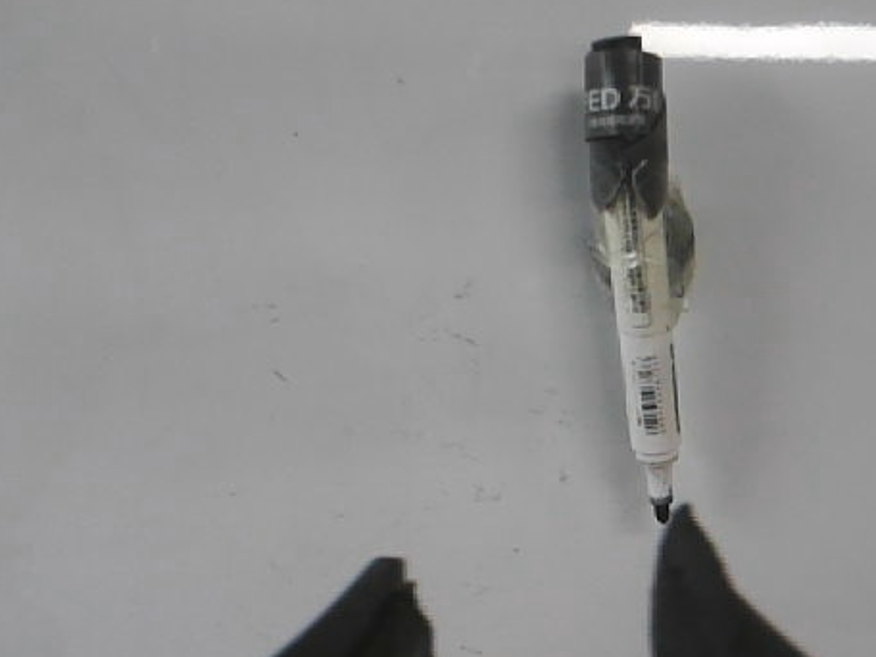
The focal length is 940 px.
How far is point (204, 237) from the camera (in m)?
0.271
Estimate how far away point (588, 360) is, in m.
0.281
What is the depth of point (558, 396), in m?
0.285
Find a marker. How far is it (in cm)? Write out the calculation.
Position in the image: (640, 206)
Opposite edges: (611, 282), (685, 274)
Apparent span = sqrt((685 - 611)^2 + (282 - 274)^2) = 74 px
Physical span: about 2.0 cm
Depth = focal length * physical span / apparent span = 940 * 2.0 / 74 = 25.4 cm
